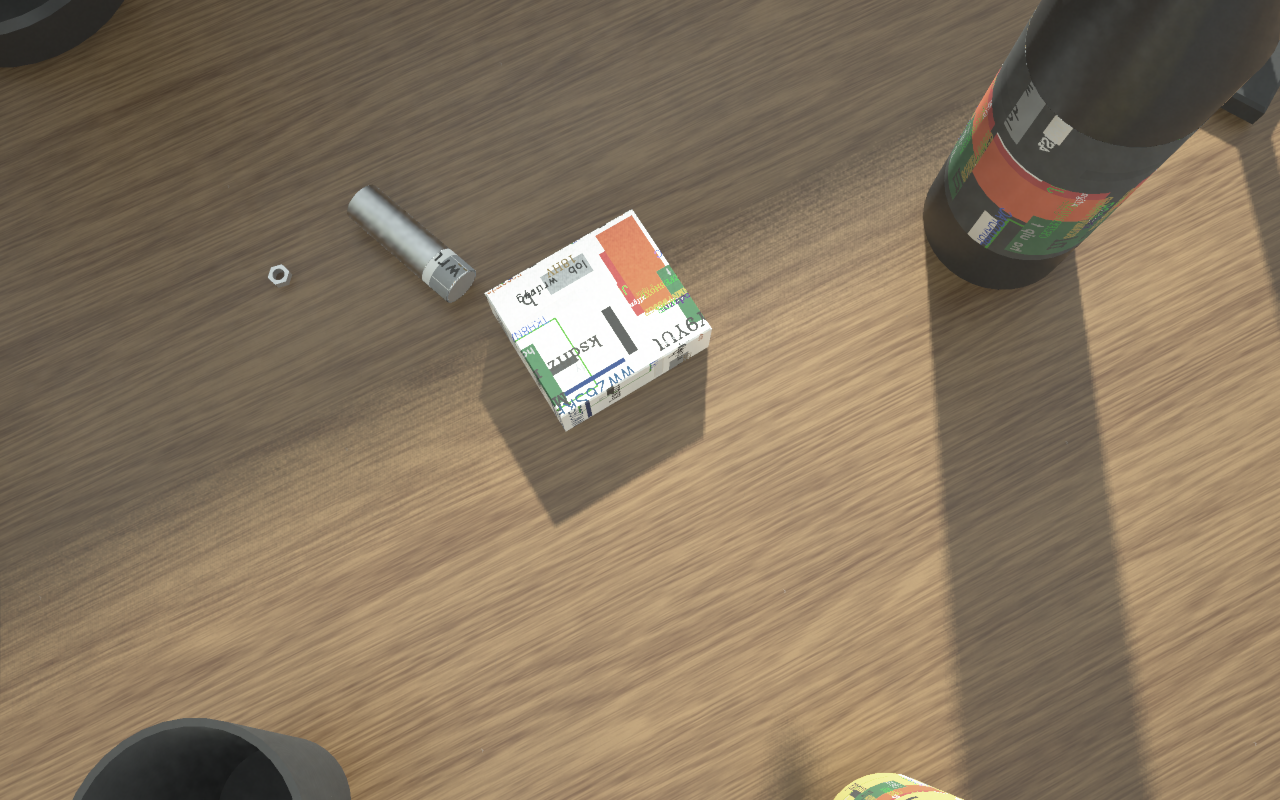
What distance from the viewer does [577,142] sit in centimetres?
55.2

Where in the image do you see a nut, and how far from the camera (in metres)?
(276, 271), 0.531 metres

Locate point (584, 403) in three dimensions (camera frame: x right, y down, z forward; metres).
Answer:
(-0.026, 0.002, 0.486)

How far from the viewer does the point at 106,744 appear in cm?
47.8

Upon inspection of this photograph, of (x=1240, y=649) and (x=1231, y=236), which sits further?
(x=1231, y=236)

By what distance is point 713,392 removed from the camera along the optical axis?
51.8cm

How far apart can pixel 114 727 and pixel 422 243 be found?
0.873 ft

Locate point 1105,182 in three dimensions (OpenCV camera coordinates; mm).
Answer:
(184, -86, 413)

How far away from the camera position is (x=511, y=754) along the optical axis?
0.476 metres

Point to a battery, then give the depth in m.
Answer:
(411, 243), 0.516 m

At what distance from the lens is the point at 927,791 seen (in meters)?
0.398

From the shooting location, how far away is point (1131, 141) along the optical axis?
0.381 metres

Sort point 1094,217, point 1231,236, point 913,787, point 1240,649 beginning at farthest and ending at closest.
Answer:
1. point 1231,236
2. point 1240,649
3. point 1094,217
4. point 913,787

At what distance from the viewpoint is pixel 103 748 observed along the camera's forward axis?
18.80 inches

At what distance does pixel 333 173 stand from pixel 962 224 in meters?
0.319

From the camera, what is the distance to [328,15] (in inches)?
22.49

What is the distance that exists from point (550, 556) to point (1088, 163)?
0.943ft

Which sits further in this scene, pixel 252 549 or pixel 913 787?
pixel 252 549

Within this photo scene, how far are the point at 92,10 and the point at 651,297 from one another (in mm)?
339
